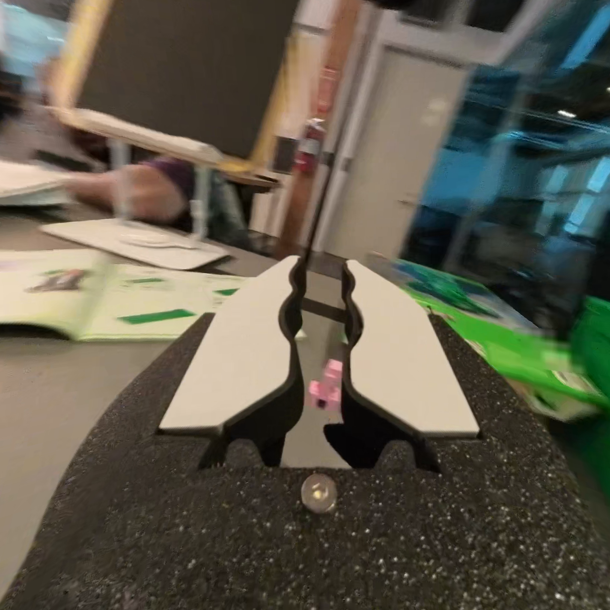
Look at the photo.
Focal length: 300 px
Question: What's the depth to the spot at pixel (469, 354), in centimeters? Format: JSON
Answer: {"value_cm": 7.9}

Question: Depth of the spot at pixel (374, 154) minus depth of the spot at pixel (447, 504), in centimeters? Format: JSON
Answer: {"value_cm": 339.1}

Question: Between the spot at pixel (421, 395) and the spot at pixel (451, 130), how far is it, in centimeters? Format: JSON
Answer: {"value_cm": 414.4}

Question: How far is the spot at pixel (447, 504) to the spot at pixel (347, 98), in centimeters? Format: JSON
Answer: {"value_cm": 185.6}

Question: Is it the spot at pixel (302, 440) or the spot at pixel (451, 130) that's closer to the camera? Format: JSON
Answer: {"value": "spot at pixel (302, 440)"}

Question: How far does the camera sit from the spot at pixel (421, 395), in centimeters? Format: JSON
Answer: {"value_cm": 7.0}

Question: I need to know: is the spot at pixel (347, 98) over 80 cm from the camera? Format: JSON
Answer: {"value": true}

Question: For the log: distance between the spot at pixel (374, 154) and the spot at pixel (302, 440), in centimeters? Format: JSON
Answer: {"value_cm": 383.0}

